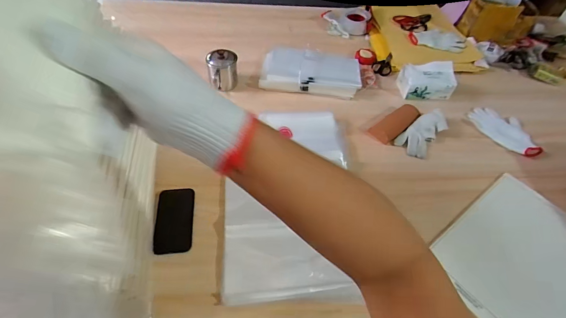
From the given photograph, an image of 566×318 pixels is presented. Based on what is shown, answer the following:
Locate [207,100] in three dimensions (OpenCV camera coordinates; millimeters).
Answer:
(-52, -40, 219)

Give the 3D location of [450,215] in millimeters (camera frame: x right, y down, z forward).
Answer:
(391, 131, 741)

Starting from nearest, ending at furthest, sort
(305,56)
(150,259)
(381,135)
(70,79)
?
(70,79), (150,259), (381,135), (305,56)

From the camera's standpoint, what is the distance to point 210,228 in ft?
2.239

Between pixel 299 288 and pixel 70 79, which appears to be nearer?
pixel 70 79

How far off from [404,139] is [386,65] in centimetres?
33.1

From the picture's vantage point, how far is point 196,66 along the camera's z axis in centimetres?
116.8

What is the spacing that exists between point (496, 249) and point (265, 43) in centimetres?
92.1

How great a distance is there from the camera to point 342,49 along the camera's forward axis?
111.0 cm

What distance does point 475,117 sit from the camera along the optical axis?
93.1 cm

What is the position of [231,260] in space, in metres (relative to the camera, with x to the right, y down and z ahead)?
(-0.104, 0.204, 0.639)

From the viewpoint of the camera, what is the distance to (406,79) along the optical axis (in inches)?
37.19

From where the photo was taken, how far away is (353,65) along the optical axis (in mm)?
973

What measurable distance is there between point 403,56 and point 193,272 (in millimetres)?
928

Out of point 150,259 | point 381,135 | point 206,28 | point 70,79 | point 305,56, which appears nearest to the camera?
point 70,79

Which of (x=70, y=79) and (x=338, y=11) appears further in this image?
(x=338, y=11)

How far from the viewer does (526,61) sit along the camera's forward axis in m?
1.048

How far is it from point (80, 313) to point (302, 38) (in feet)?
3.452

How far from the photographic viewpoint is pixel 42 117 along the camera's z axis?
18.9 cm

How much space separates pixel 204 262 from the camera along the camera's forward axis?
2.085ft

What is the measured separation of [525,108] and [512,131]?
0.196m

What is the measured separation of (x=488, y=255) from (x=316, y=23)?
3.050 ft

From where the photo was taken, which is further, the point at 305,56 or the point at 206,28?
the point at 206,28
